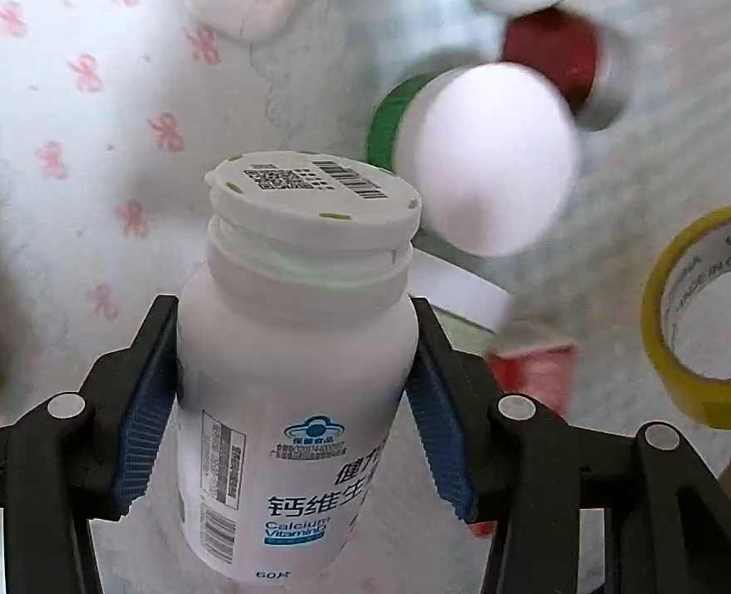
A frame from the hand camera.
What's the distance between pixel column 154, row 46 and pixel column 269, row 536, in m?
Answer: about 0.149 metres
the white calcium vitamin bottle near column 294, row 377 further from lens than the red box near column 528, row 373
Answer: no
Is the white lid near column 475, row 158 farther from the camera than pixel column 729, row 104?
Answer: no
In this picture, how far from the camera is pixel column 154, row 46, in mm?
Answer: about 143 millimetres
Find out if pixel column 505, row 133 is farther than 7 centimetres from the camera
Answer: yes
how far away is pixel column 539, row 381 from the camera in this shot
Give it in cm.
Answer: about 20.2 centimetres
